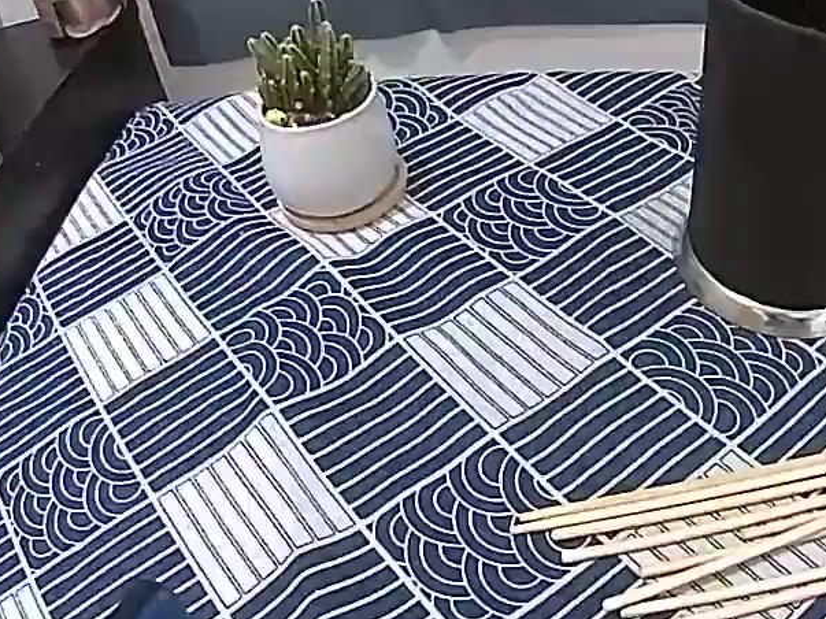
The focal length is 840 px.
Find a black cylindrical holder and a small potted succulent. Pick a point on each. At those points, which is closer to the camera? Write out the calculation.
Black cylindrical holder: pixel (814, 44), depth ≈ 30.4 cm
Small potted succulent: pixel (326, 130), depth ≈ 43.4 cm
Comparison: 30.4 < 43.4
Answer: black cylindrical holder
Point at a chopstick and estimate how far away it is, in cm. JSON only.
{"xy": [821, 582], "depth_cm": 31.9}
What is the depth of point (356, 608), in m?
0.325
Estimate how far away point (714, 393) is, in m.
0.390
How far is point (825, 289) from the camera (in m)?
0.399
